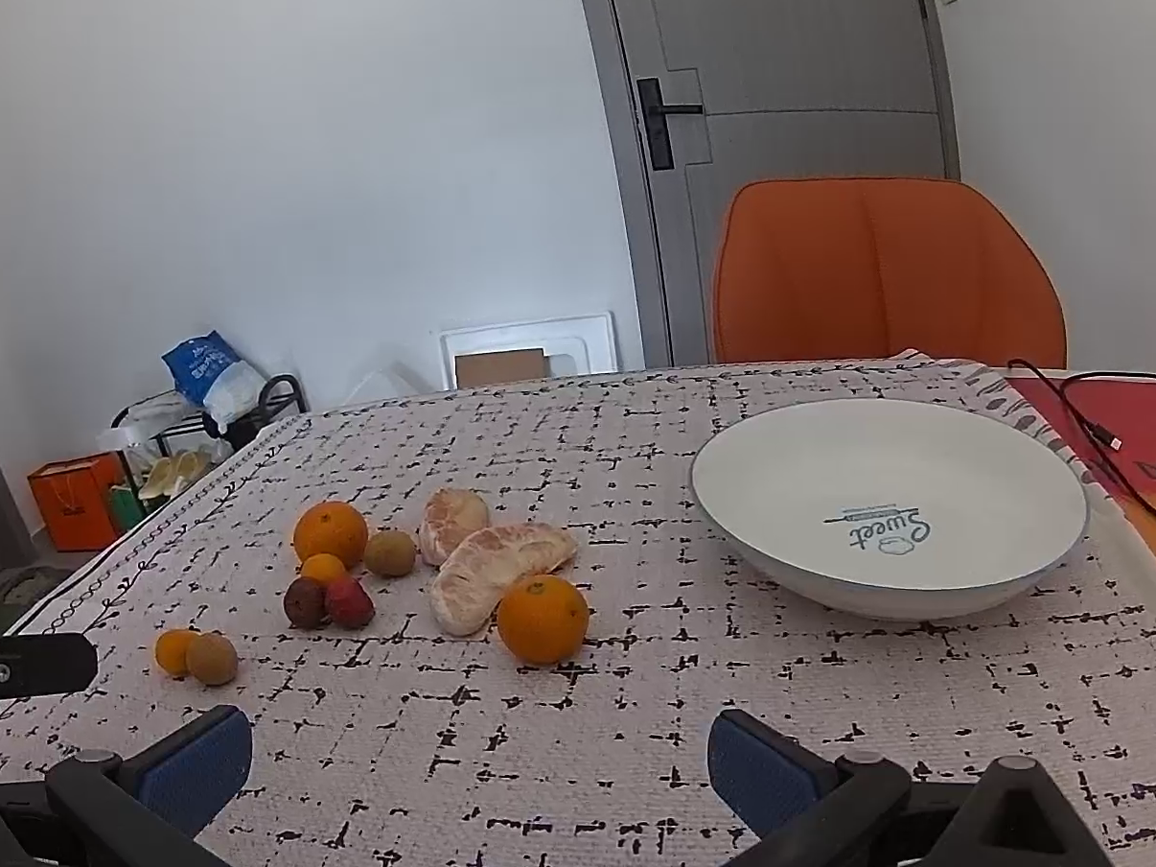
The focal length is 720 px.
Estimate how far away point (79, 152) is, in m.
1.831
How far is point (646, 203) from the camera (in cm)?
158.7
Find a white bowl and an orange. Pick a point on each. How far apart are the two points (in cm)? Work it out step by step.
White bowl: at (905, 511), depth ≈ 32.9 cm
Orange: at (543, 616), depth ≈ 28.7 cm
Offset in the image plane ≈ 20.5 cm
Depth offset = 32.9 - 28.7 = 4.2 cm
Total distance = sqrt(offset in the image plane^2 + depth offset^2) = sqrt(20.5^2 + 4.2^2) = 20.9 cm
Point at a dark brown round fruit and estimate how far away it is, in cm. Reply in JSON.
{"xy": [303, 597], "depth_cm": 35.3}
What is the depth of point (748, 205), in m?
0.752
